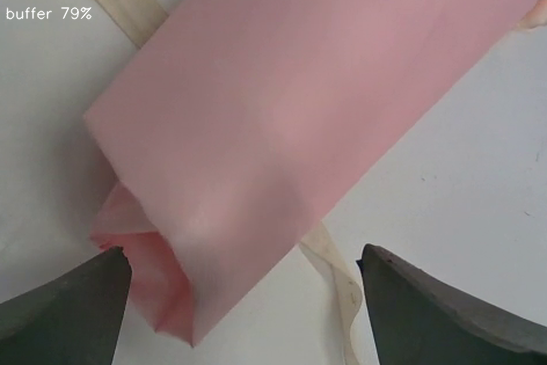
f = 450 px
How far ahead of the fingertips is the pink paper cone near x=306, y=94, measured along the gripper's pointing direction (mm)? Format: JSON {"estimate_mm": 56}
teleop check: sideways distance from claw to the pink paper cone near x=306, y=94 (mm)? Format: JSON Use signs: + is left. {"left_mm": -22}
